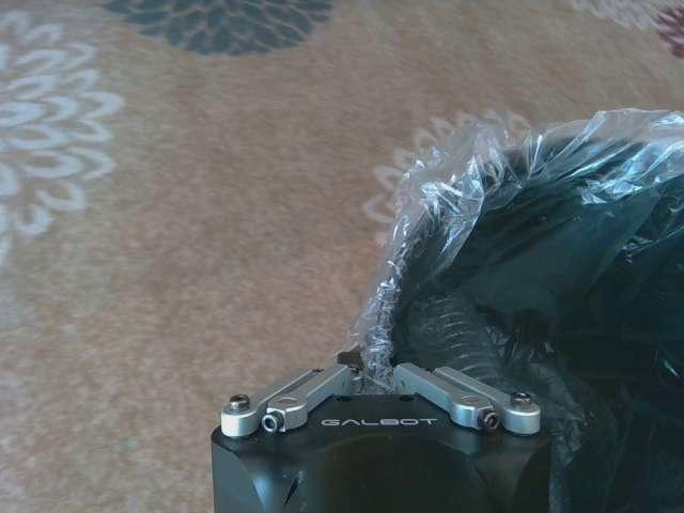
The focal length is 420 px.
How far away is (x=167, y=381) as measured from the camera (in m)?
0.401

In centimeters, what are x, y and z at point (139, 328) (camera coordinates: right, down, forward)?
(-20.4, 6.6, 41.7)

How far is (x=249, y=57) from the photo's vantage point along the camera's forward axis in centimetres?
60.0

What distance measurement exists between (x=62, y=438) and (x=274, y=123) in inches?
16.46

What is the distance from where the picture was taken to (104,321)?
414 millimetres

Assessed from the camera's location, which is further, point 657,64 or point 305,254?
point 657,64

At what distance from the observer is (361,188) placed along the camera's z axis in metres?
0.537

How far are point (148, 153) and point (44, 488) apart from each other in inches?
14.00

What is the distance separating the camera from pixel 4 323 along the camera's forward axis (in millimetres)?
397

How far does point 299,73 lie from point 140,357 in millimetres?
436

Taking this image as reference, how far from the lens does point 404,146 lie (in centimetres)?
57.9

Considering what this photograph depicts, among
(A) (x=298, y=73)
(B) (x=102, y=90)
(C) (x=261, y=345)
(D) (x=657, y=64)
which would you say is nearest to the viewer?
(C) (x=261, y=345)

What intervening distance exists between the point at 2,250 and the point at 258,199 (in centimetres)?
26.4

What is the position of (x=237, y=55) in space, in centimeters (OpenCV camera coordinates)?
(-15.2, -29.6, 59.8)

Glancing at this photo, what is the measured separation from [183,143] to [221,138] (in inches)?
1.85

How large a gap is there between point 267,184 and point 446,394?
424 mm

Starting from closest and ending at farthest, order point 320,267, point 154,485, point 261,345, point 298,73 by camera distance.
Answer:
point 154,485
point 261,345
point 320,267
point 298,73

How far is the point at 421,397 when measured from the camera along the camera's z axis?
14.7cm

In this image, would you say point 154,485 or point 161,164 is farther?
point 161,164

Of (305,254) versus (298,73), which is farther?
(298,73)

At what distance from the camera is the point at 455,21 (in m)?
0.720

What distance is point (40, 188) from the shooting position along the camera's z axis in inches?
18.12

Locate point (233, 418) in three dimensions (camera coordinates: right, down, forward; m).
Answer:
(-0.032, 0.046, 0.123)
